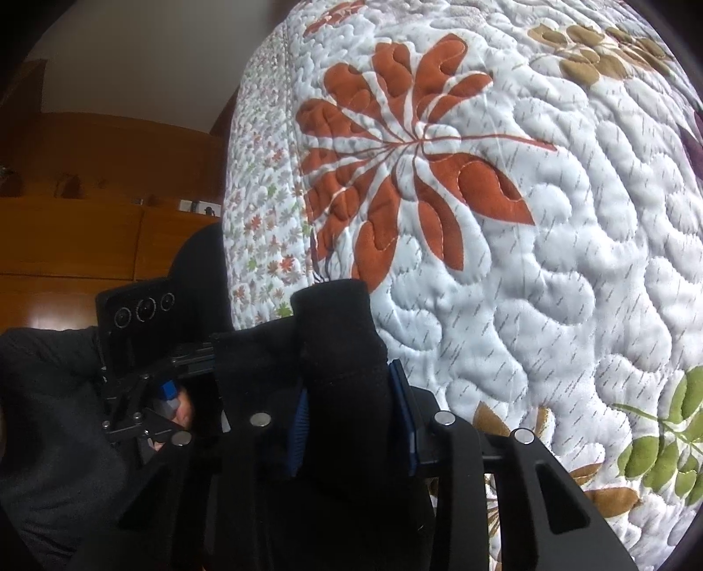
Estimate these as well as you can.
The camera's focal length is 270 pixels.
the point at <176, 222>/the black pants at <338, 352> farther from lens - the point at <176, 222>
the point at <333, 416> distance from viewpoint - 9.1 centimetres
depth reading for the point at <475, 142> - 8.8 centimetres
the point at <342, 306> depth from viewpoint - 10.1 centimetres
